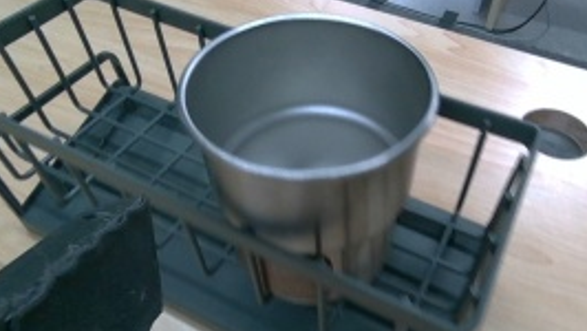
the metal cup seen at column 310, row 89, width 7.6 centimetres
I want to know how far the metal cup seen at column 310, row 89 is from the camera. 19.0 centimetres
